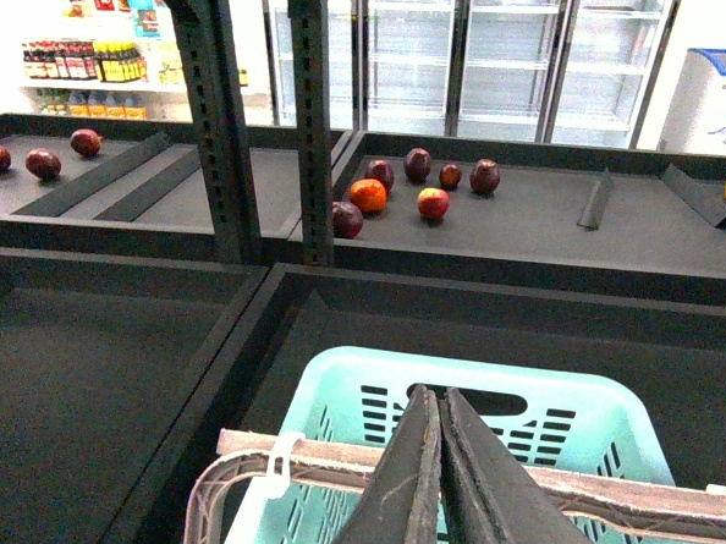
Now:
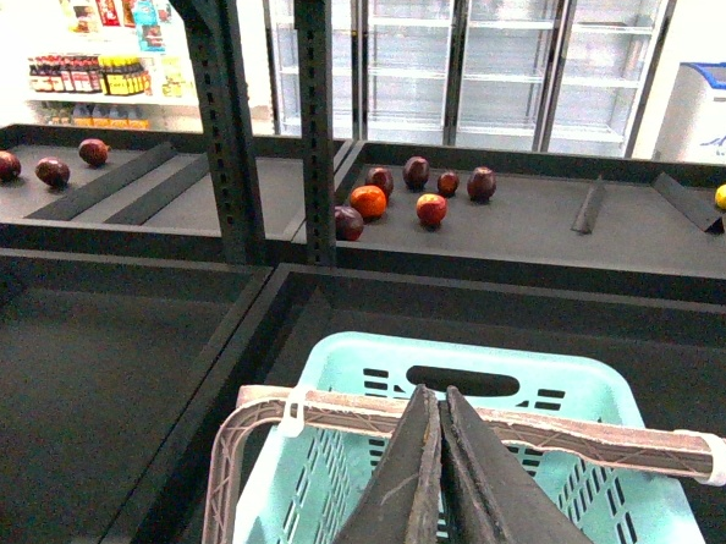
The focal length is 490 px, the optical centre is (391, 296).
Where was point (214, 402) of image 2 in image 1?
[205, 416]
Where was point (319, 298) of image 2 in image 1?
[317, 300]
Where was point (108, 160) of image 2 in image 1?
[100, 151]
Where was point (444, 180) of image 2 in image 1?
[446, 173]
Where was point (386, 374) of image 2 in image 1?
[385, 392]
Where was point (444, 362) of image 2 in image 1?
[446, 380]
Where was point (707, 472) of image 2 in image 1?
out of view
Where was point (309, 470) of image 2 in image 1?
[302, 500]
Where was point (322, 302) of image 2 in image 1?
[319, 304]
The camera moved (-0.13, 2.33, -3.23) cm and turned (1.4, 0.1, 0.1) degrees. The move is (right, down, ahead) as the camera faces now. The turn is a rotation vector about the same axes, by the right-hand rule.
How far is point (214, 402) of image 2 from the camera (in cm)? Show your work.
Same point in image 1: (205, 416)
Lens distortion: small
Without the rotation = (205, 416) rotated by (-1.4, -0.1, -0.1) degrees = (203, 429)
Disparity in y = 429 − 402 = 27 px
Pixels from centre = 429 − 296 = 133 px
Depth = (focal length × move down − pixels from centre × move ahead) ÷ disparity = (490 × 2.33 − 133 × (-3.23)) ÷ 27 = (1141.7 − (-429.59)) ÷ 27 = 1571.29 ÷ 27 = 58.2 cm
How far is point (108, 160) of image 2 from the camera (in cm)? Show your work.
Same point in image 1: (100, 151)
Lens distortion: small
Without the rotation = (100, 151) rotated by (-1.4, -0.1, -0.1) degrees = (101, 164)
Disparity in x = 101 − 108 = -7 px, too small to triangulate
Depth by eye ≈ 163.5 cm
